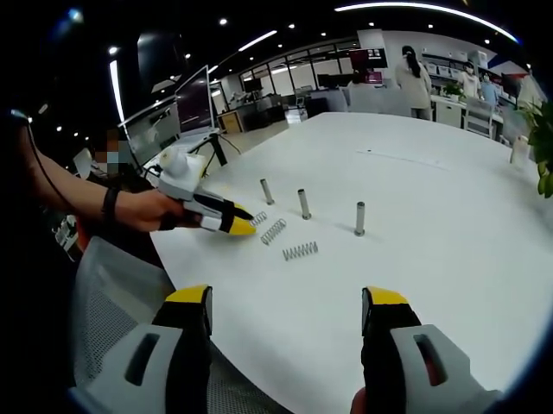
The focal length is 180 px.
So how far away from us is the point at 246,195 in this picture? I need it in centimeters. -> 45.2 centimeters.
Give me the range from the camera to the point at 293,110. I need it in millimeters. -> 4947 millimeters.
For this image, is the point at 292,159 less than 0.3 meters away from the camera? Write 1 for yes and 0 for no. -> 0
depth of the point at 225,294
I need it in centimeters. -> 24.2 centimeters.
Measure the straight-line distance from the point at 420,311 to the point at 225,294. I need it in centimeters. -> 26.8 centimeters.
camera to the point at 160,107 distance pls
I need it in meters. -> 4.062 meters.
